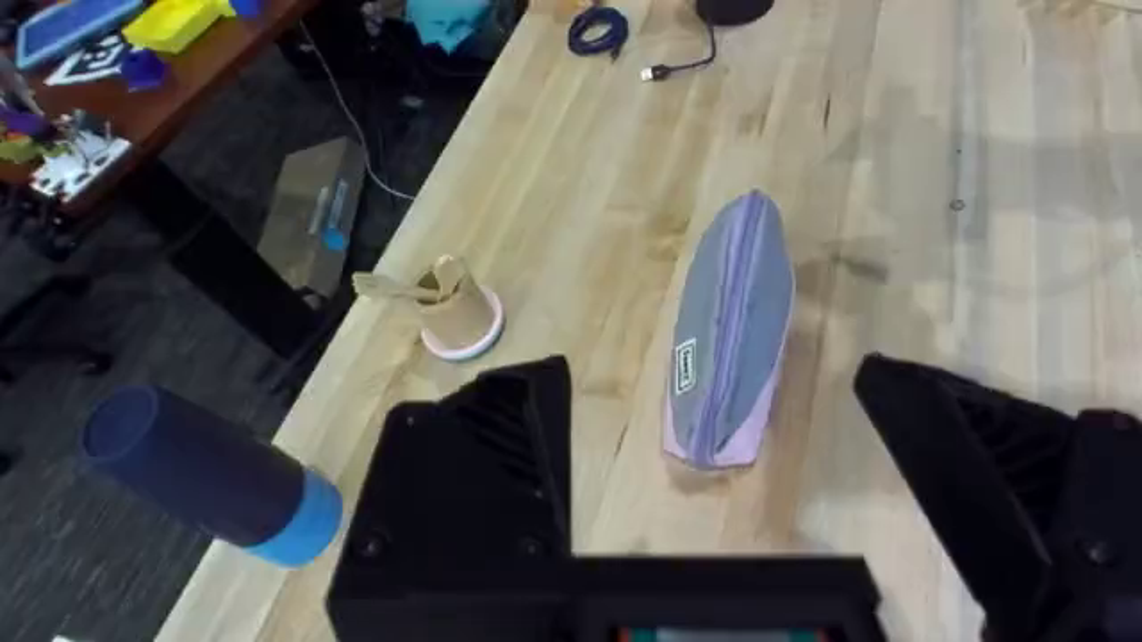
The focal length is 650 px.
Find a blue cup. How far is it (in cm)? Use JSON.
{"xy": [175, 453], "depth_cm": 39.9}
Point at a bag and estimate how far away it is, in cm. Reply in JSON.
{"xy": [736, 309], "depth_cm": 44.6}
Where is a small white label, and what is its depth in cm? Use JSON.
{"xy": [684, 350], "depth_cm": 48.3}
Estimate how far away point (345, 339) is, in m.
0.65
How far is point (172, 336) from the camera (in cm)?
201.6
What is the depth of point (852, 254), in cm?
56.2
